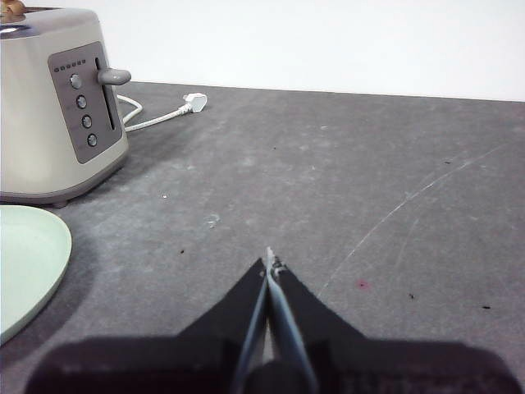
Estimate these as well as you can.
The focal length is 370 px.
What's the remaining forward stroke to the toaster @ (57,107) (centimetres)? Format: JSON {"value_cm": 24.4}
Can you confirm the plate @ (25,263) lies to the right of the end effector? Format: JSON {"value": false}
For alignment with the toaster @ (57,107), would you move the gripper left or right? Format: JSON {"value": "left"}
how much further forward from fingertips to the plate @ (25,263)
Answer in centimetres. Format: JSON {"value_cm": 15.2}
